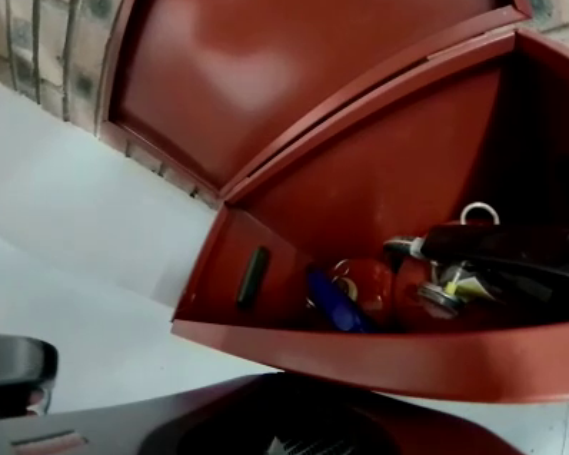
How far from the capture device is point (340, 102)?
0.530 feet

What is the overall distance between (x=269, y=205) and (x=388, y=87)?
0.191 m

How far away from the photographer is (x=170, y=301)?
0.274 metres

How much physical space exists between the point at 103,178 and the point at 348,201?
1.121ft

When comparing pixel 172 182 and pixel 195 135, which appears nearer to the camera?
pixel 195 135

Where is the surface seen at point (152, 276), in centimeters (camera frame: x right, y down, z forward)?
(-18.8, 6.5, 26.9)

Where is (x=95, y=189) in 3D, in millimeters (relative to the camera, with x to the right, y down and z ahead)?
(-273, -67, 255)

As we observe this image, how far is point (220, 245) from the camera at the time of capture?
26.7 cm

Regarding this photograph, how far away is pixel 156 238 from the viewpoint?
29.2cm

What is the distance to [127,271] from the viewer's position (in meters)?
0.254

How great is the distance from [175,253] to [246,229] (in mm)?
117

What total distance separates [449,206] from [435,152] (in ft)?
0.237

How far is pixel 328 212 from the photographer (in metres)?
0.269

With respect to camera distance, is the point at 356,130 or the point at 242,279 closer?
the point at 356,130

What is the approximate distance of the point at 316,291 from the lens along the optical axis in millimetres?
214

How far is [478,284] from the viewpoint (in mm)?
95

